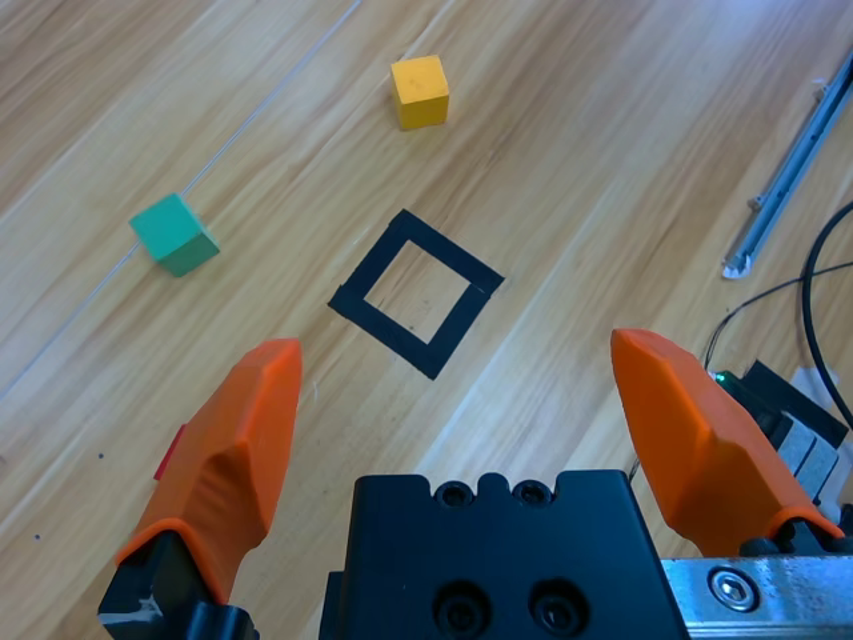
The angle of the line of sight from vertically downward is 13 degrees.
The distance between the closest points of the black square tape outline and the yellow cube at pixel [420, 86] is 2.7 in.
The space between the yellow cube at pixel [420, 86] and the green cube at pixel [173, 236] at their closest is 6.9 in.
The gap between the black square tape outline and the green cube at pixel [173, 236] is 3.7 in.
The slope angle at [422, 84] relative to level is 1 degree.
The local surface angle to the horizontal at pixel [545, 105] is 0 degrees.
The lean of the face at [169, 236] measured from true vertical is 89 degrees.
